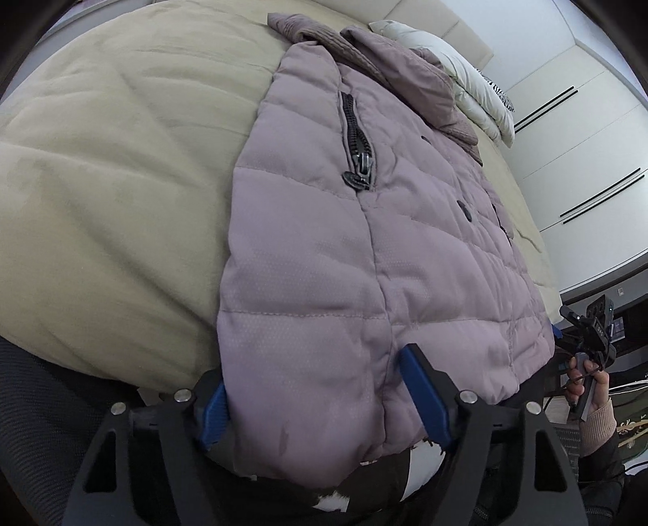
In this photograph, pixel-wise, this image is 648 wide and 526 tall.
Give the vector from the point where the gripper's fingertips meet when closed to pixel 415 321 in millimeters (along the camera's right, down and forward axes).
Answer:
(54, -9, 8)

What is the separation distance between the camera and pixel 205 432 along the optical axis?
6.1 centimetres

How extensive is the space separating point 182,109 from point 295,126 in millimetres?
80

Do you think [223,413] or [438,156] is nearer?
[223,413]

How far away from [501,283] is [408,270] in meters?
0.15

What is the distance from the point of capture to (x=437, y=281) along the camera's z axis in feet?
0.49

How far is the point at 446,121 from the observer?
31.5 centimetres

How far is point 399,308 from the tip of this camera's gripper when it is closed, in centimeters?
4.6

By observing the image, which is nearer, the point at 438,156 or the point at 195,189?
the point at 195,189

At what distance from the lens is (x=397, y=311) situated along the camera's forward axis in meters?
0.13

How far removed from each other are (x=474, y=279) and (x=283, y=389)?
0.557 ft

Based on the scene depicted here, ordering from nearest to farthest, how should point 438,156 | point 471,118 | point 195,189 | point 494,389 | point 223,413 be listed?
point 223,413, point 195,189, point 494,389, point 438,156, point 471,118

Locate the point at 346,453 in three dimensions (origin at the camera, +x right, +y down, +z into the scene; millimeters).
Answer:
(9, 77, 89)

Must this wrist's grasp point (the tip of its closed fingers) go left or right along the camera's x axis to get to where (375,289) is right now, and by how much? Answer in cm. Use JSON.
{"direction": "right", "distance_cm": 2.7}

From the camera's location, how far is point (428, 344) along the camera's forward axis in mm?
135

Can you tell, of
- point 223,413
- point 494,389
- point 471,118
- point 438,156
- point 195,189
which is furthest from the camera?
point 471,118

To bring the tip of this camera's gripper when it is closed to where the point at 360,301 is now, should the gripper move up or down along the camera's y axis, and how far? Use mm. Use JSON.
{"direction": "up", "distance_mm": 24}

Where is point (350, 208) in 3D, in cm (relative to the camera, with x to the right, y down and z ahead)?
(1.5, -4.1, 14.1)

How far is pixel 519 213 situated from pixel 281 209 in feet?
2.91

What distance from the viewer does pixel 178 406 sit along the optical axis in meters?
0.06

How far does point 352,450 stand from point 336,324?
0.194 ft

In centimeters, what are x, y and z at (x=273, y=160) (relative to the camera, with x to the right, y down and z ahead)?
(-2.8, -6.7, 12.6)

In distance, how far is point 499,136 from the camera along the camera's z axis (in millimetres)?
1097

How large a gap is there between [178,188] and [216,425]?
110 millimetres

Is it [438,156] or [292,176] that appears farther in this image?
[438,156]

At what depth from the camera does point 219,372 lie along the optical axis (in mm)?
89

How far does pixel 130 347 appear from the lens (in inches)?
3.09
